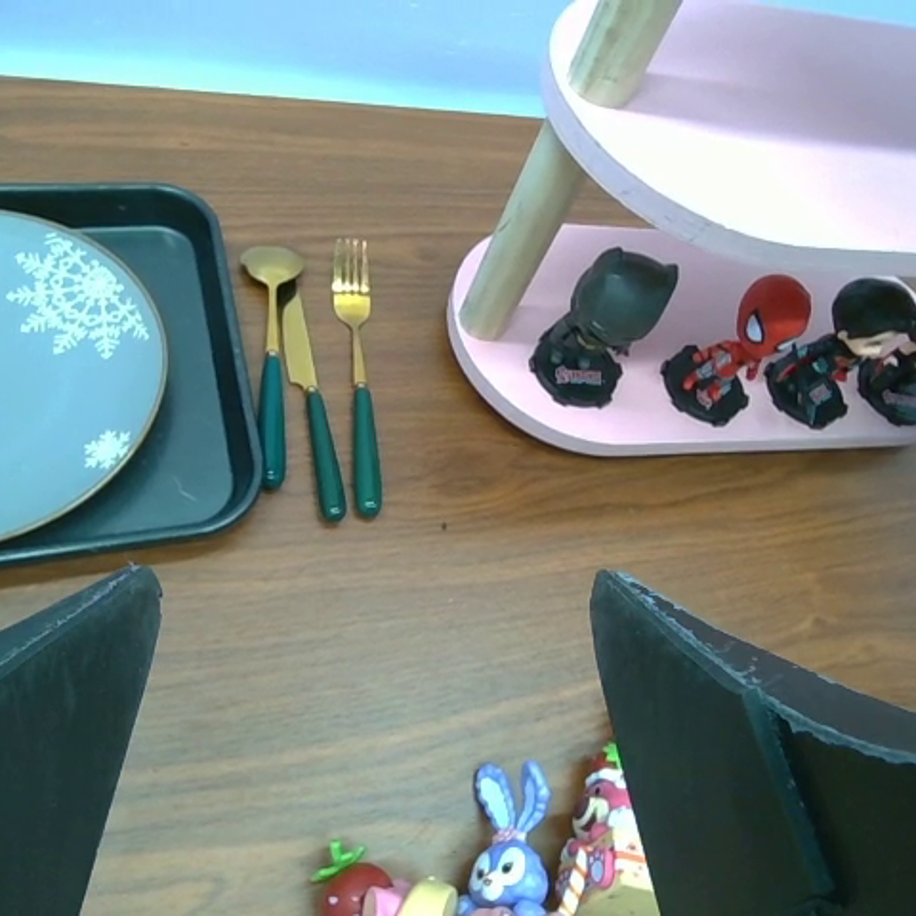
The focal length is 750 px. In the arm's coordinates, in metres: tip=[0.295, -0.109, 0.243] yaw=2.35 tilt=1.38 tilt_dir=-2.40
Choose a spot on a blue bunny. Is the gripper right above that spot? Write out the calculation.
Blue bunny: at (510, 878)
Where the gripper would land: (291, 768)
Gap right in the picture ≈ 0.091 m
Gap up in the picture ≈ -0.046 m
Picture right, in the arm's axes = (cos(yaw), sin(yaw)) = (cos(2.35), sin(2.35)) = (-0.703, 0.711)
Picture up, in the arm's axes = (-sin(yaw), cos(yaw)) = (-0.711, -0.703)
Move = gap right × picture right + gap up × picture up = 0.091 × (-0.703, 0.711) + (-0.046) × (-0.711, -0.703) = (-0.031, 0.097) m
Goal = tip + move = (0.295, -0.109) + (-0.031, 0.097) = (0.264, -0.012) m
Length of the move = √((-0.031)² + 0.097²) = 0.102 m
Lined up (within 0.02 m)? 0.102 ≥ 0.02, so no
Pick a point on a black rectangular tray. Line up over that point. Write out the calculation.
Black rectangular tray: at (193, 478)
Where the gripper would land: (291, 768)
Gap right in the picture ≈ -0.064 m
Gap up in the picture ≈ 0.143 m
Picture right, in the arm's axes = (cos(yaw), sin(yaw)) = (cos(2.35), sin(2.35)) = (-0.703, 0.711)
Picture up, in the arm's axes = (-sin(yaw), cos(yaw)) = (-0.711, -0.703)
Move = gap right × picture right + gap up × picture up = -0.064 × (-0.703, 0.711) + 0.143 × (-0.711, -0.703) = (-0.057, -0.146) m
Goal = tip + move = (0.295, -0.109) + (-0.057, -0.146) = (0.238, -0.255) m
Length of the move = √((-0.057)² + (-0.146)²) = 0.157 m
Already lined up (within 0.02 m)? 0.157 ≥ 0.02, so no
